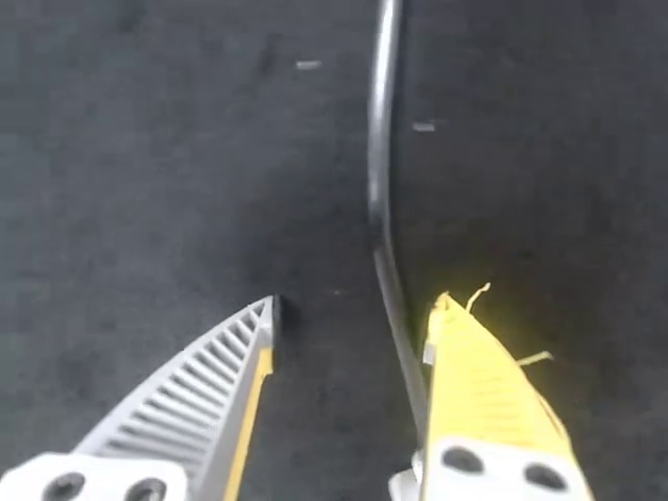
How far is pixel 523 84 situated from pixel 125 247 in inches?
4.05

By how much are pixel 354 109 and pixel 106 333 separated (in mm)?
86

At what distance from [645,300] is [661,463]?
59 mm

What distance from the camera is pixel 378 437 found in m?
0.139

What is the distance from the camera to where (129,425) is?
0.086 m

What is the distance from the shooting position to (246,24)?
0.340 ft

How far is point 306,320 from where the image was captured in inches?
4.99

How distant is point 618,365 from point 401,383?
0.062 m

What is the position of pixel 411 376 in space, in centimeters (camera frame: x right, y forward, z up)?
(2.5, 13.2, -3.7)

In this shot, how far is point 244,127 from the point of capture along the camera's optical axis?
111mm

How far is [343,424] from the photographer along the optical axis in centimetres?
13.7

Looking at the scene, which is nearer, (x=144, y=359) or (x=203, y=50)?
(x=203, y=50)

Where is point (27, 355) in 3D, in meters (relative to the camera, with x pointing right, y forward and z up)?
(-0.078, 0.126, -0.030)

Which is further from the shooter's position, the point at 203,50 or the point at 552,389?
the point at 552,389

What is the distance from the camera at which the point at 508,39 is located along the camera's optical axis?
0.353 ft

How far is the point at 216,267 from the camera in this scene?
4.77 inches
